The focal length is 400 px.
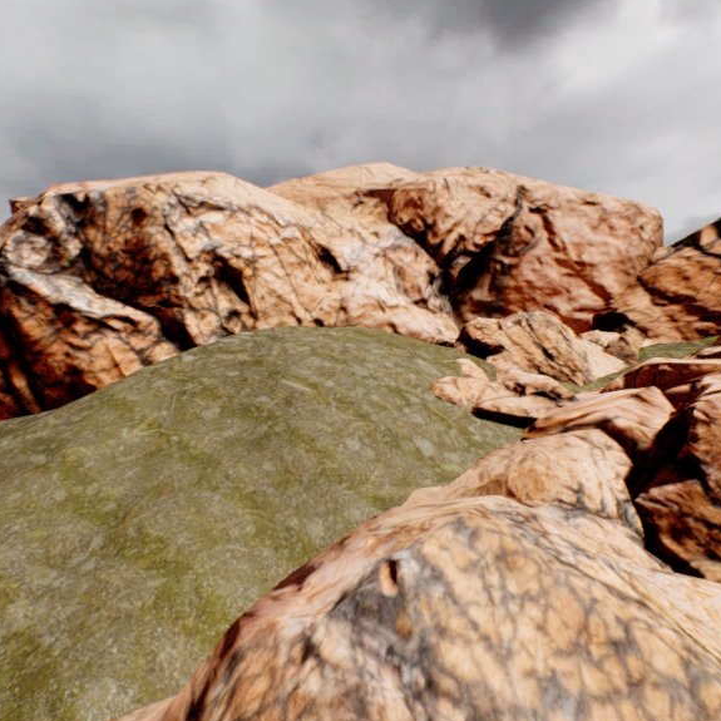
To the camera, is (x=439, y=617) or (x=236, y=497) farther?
(x=236, y=497)

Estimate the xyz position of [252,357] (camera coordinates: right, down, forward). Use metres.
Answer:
(-5.99, -0.19, 22.79)

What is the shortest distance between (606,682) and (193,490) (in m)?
13.0

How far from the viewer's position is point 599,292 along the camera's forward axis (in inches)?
1480

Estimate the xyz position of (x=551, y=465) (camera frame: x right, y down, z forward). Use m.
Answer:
(5.80, 3.17, 12.05)

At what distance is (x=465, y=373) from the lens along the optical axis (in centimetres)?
2437

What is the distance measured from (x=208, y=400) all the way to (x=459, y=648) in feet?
57.7

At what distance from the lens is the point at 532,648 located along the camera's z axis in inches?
150

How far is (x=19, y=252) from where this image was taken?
24635 mm

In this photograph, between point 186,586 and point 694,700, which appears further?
point 186,586

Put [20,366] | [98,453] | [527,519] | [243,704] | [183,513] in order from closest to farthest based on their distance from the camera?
[243,704] → [527,519] → [183,513] → [98,453] → [20,366]

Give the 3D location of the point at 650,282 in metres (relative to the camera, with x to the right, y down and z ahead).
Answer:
(26.91, -7.26, 35.87)

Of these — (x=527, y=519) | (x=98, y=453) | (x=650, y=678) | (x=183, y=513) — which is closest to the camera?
(x=650, y=678)

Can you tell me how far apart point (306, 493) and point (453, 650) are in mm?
10688

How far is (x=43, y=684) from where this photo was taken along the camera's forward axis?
28.3ft

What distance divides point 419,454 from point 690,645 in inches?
489

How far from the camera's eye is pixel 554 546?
4.94 m

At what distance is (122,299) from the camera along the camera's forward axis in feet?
84.0

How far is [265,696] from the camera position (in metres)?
3.36

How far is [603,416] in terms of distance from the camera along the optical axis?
1582 centimetres

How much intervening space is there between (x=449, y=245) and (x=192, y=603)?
33922 mm

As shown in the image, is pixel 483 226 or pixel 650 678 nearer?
pixel 650 678

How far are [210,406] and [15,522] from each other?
7.51m
